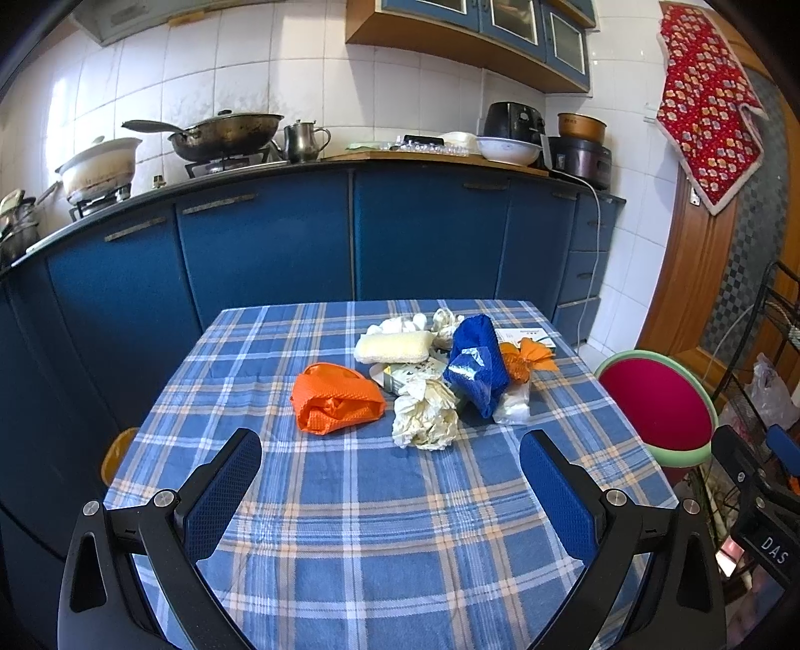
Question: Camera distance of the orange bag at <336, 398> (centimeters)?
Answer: roughly 27.6 centimeters

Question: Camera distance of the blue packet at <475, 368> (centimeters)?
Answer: roughly 27.3 centimeters

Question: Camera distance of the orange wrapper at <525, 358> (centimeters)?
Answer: roughly 29.7 centimeters

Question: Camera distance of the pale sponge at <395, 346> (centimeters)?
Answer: roughly 32.1 centimeters

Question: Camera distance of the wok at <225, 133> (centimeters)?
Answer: roughly 53.2 centimeters

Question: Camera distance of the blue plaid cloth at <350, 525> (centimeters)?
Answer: roughly 20.3 centimeters

